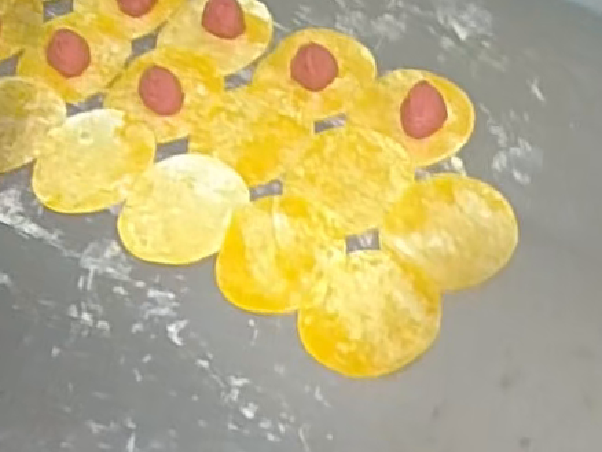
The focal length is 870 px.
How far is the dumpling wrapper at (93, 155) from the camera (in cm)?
63.6
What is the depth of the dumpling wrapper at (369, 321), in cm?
56.6
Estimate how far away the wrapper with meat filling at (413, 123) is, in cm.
63.2
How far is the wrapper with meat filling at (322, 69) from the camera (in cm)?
65.5
